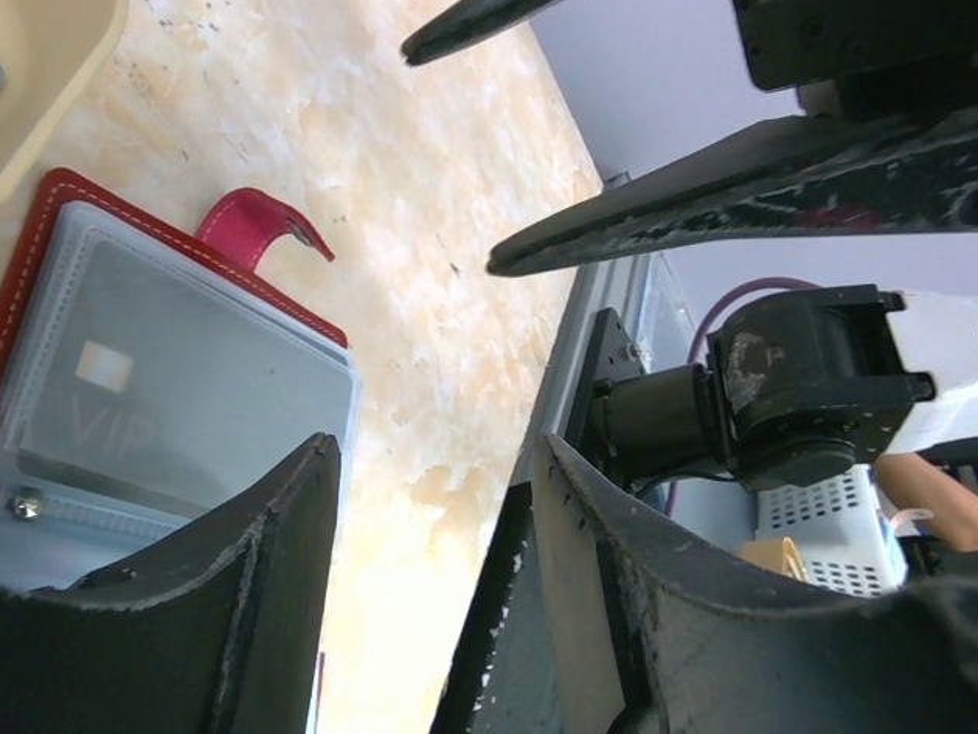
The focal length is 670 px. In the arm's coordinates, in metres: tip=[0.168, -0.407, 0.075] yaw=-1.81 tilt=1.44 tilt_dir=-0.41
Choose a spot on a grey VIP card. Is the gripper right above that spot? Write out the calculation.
Grey VIP card: at (152, 408)
Where the gripper would land: (249, 500)
Error right in the picture ≈ -0.040 m
Error up in the picture ≈ 0.009 m
Picture right, in the arm's axes = (cos(yaw), sin(yaw)) = (cos(-1.81), sin(-1.81)) = (-0.237, -0.972)
Picture up, in the arm's axes = (-sin(yaw), cos(yaw)) = (0.972, -0.237)
Move = error right · picture right + error up · picture up = -0.040 · (-0.237, -0.972) + 0.009 · (0.972, -0.237) = (0.018, 0.037) m
New position = tip + move = (0.168, -0.407) + (0.018, 0.037) = (0.186, -0.370) m
Distance to move = √(0.018² + 0.037²) = 0.041 m
Lined up (within 0.02 m)? 0.041 ≥ 0.02, so no
